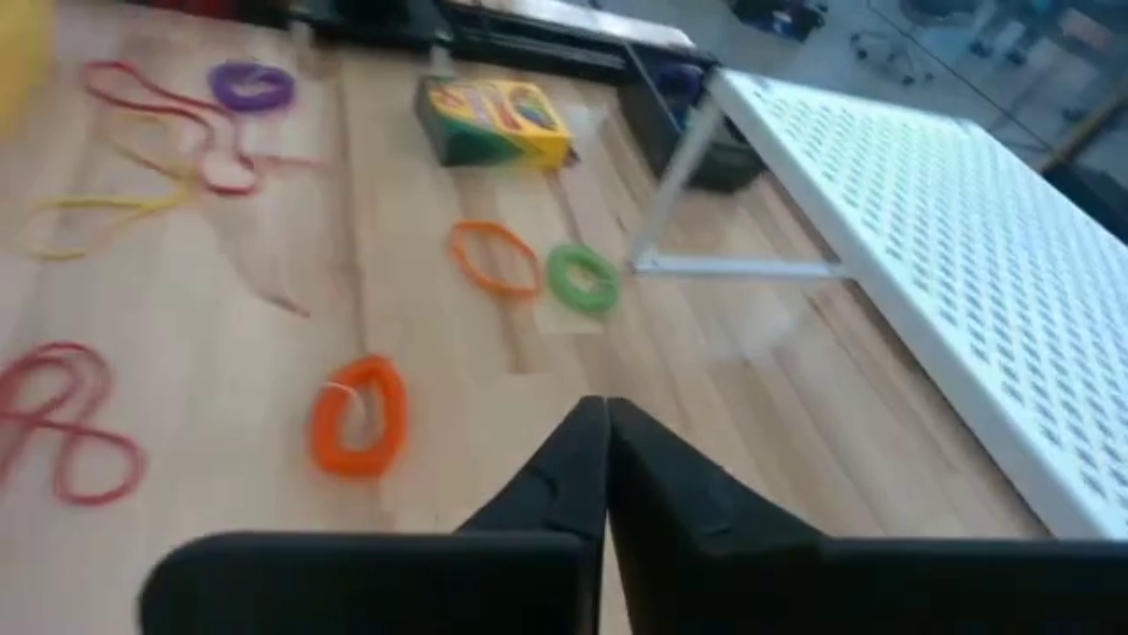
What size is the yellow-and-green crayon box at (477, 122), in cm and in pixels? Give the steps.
Physical size ~ 10.2 cm
Opposite edges: (421, 121), (562, 124)
Size in pixels = sqrt((562 - 421)**2 + (124 - 121)**2) = 141 px
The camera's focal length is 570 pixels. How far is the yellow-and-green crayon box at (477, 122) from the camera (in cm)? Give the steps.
Depth = focal length * physical size / size in pixels = 570 * 10.2 / 141 = 41.2 cm
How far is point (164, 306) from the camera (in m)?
0.263
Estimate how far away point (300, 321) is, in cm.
28.0
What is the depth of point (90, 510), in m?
0.202
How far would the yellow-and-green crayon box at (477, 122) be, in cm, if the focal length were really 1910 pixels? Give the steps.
Depth = focal length * physical size / size in pixels = 1910 * 10.2 / 141 = 138.2 cm
